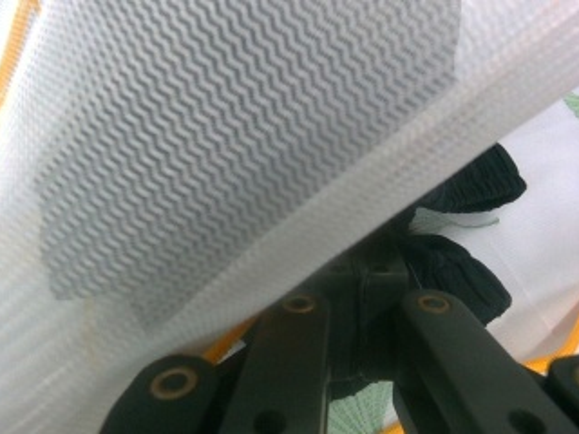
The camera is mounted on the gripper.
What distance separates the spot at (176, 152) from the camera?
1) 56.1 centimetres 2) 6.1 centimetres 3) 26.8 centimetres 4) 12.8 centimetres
2) 6.1 centimetres
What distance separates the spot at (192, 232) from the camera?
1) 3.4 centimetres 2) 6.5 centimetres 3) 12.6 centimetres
2) 6.5 centimetres
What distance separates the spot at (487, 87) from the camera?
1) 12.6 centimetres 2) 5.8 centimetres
2) 5.8 centimetres
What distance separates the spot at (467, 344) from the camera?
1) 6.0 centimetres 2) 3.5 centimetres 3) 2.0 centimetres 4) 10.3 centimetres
1) 6.0 centimetres
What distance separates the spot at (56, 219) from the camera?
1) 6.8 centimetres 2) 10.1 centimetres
1) 6.8 centimetres
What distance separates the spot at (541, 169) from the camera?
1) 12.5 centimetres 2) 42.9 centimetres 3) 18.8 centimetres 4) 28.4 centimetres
3) 18.8 centimetres
